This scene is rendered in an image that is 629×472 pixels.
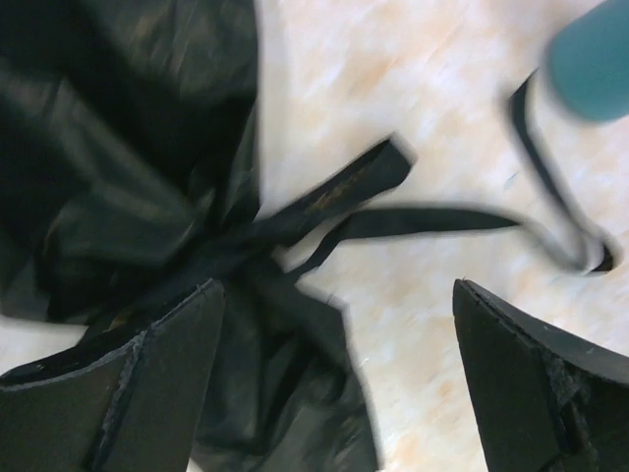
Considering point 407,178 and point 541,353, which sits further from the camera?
point 407,178

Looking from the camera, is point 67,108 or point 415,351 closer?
point 67,108

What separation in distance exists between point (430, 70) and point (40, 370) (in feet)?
1.129

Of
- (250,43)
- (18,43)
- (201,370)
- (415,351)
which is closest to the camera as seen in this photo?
(201,370)

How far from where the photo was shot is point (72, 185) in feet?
0.618

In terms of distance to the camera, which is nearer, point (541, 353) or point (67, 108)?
point (541, 353)

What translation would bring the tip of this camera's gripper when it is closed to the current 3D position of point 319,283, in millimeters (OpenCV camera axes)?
(-4, 13, 140)

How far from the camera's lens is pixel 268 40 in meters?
0.305

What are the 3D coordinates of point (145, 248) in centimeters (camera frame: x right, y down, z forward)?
(-8.1, 0.6, 21.0)

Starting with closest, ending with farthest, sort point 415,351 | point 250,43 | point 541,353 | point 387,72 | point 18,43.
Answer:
point 541,353 → point 18,43 → point 250,43 → point 415,351 → point 387,72

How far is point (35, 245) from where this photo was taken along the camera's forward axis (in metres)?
0.190

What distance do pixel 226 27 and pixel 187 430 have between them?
0.180m

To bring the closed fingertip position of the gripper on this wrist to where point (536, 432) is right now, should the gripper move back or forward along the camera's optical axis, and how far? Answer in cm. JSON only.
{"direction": "back", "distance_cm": 6.4}

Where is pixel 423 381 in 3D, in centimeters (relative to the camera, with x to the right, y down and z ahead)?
(7.8, 10.4, 30.1)

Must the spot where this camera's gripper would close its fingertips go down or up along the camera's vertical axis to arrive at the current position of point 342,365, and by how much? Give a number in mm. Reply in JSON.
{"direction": "down", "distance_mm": 52}

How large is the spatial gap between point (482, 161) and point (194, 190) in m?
0.239

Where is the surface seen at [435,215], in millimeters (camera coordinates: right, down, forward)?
(94, -16, 323)

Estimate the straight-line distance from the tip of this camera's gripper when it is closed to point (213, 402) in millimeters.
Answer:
107

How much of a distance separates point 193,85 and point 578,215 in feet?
1.135

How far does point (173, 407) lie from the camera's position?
0.107m

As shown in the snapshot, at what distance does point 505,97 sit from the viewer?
1.198 ft

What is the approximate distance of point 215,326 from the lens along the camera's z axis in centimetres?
14.2

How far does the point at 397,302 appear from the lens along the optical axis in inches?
11.97

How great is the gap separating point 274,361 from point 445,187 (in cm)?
19.3

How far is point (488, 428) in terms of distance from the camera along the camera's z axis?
0.365ft

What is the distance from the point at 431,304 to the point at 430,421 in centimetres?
8.3

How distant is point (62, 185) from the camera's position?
186 mm
